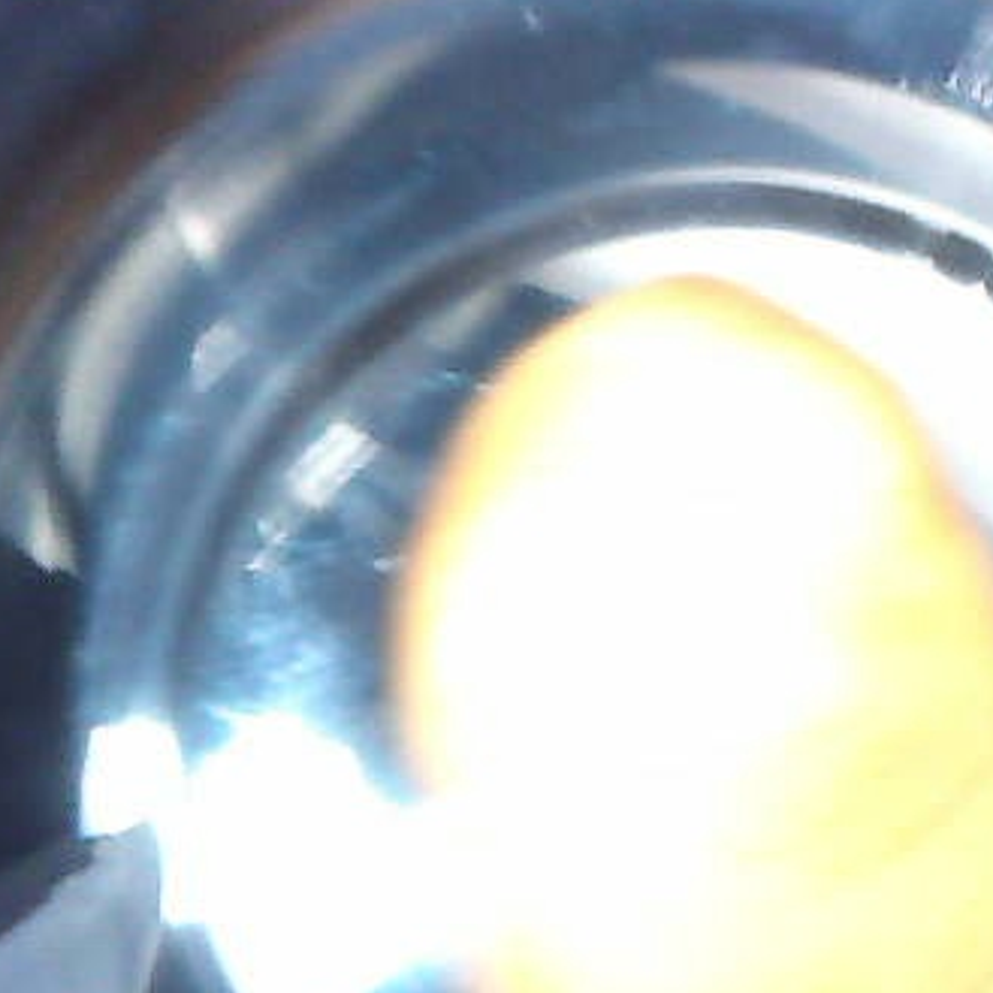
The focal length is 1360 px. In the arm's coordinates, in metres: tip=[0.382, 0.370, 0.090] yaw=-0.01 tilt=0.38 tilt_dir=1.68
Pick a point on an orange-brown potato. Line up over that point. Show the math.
Orange-brown potato: at (731, 768)
Going straight down, the gripper lands at: (662, 843)
Offset right in the image ≈ 0.006 m
Offset up in the image ≈ 0.011 m
Image right, in the arm's axes = (cos(yaw), sin(yaw)) = (cos(-0.01), sin(-0.01)) = (1.000, -0.010)
Image up, in the arm's axes = (-sin(yaw), cos(yaw)) = (0.010, 1.000)
Move = offset right × image right + offset up × image up = 0.006 × (1.000, -0.010) + 0.011 × (0.010, 1.000) = (0.006, 0.011) m
Target = tip + move = (0.382, 0.370) + (0.006, 0.011) = (0.388, 0.381) m
Distance to move = √(0.006² + 0.011²) = 0.013 m
Lined up before the move (within 0.02 m)? 0.013 < 0.02, so yes
